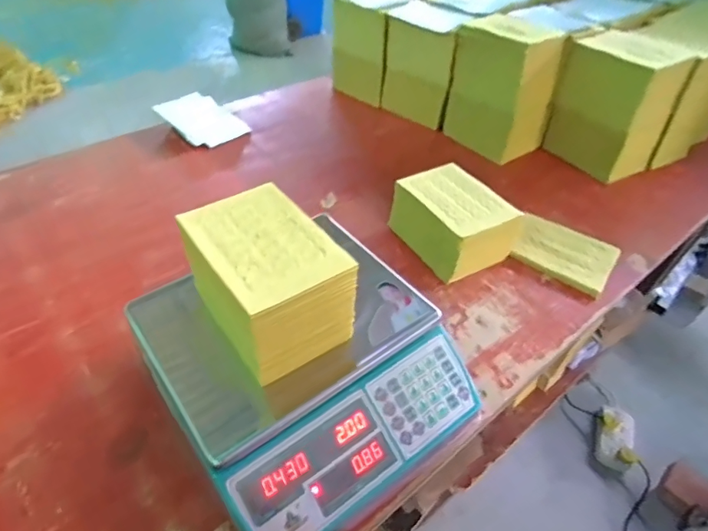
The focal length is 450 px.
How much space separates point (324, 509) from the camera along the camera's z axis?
427 millimetres

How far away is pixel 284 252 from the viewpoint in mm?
432

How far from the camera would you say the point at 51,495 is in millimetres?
443

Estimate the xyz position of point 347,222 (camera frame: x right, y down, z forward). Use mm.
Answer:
(-13, -77, 804)

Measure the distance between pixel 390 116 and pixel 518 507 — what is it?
3.738 ft

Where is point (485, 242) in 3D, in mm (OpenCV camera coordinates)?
(204, -37, 732)

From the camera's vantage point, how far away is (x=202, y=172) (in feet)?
2.79

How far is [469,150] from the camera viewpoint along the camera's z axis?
975mm

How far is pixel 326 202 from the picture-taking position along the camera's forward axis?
0.83 meters

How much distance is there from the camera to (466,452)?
3.081ft

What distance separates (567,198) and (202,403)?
0.81m

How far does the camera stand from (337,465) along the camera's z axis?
0.45 meters

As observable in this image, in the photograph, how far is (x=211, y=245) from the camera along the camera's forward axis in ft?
1.41

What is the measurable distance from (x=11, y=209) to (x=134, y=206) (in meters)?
0.20

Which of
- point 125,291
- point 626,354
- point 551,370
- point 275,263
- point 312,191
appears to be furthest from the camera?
point 626,354

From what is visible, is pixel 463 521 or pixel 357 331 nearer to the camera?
pixel 357 331

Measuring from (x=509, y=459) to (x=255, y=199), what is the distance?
49.43 inches

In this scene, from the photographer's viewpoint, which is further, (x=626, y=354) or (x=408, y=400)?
(x=626, y=354)

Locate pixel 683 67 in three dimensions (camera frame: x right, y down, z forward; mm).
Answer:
(564, -342, 840)

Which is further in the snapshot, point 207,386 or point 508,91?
point 508,91

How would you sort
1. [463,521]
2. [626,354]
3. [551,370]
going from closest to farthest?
[551,370], [463,521], [626,354]

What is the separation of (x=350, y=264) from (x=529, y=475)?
4.096ft

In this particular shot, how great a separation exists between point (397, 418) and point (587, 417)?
1304 mm
